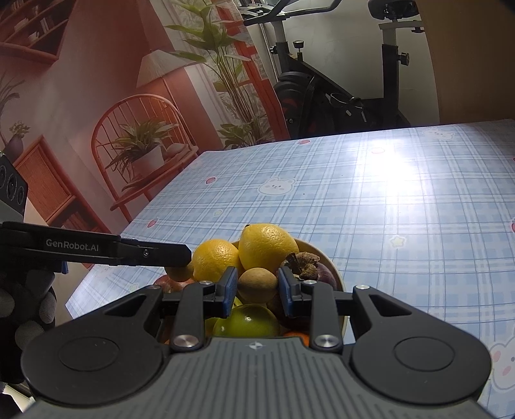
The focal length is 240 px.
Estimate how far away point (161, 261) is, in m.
0.188
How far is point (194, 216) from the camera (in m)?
0.439
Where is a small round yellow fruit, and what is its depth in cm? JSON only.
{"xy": [256, 282], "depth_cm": 12.7}
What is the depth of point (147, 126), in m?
0.891
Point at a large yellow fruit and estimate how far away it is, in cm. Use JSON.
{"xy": [265, 245], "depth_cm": 22.1}
